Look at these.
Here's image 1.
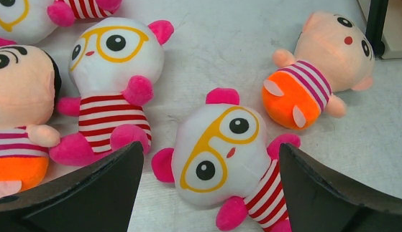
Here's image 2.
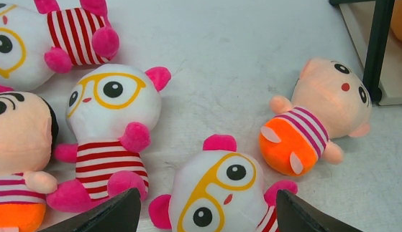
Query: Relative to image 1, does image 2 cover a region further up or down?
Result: up
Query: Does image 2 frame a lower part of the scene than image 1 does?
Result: no
